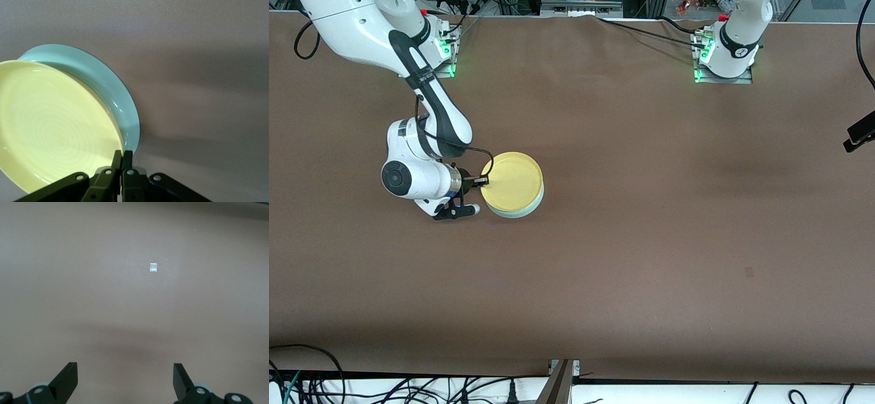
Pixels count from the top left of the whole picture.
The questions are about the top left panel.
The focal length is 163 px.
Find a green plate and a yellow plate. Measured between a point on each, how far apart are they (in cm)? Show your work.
Green plate: at (113, 96), depth ≈ 16.9 cm
Yellow plate: at (51, 130), depth ≈ 19.8 cm
Offset across the image ≈ 9.0 cm
Depth offset = 19.8 - 16.9 = 2.9 cm
Distance = sqrt(offset across the image^2 + depth offset^2) = sqrt(9.0^2 + 2.9^2) = 9.5 cm
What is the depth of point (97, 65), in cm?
16.2
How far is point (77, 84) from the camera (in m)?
0.155
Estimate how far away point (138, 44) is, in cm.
14.5
